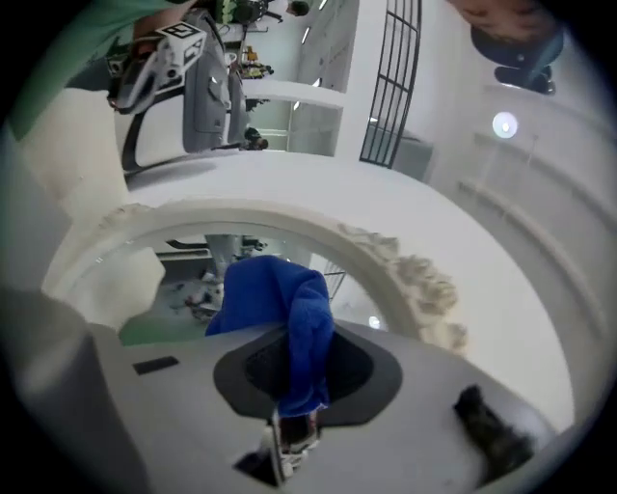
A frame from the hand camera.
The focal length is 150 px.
how far is it the cloth at (284, 310) to the surface at (363, 115)
I need it in inches. Format: JSON
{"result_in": 109.9}
Which would the camera see as farther away: the surface at (363, 115) or the cloth at (284, 310)? Format: JSON
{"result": "surface at (363, 115)"}
How much distance lies between the surface at (303, 293) and the surface at (388, 158), point to point, in inches? Format: JSON
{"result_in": 133.0}
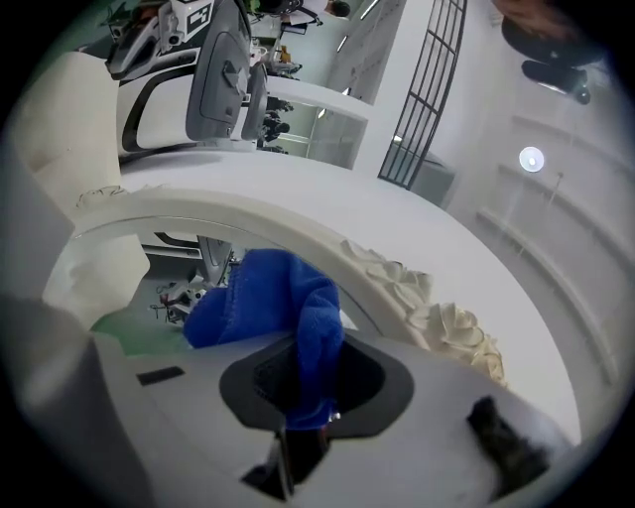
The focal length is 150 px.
how far is it the cloth at (273, 299) to the surface at (404, 183)
I need it in inches. Format: JSON
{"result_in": 128.3}
Which would the camera see as farther away: the surface at (249, 309) or the surface at (323, 366)? Format: JSON
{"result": "surface at (249, 309)"}
How much distance lies between the surface at (374, 343) and the surface at (287, 239), point to point, in inches? Format: JSON
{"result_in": 5.9}
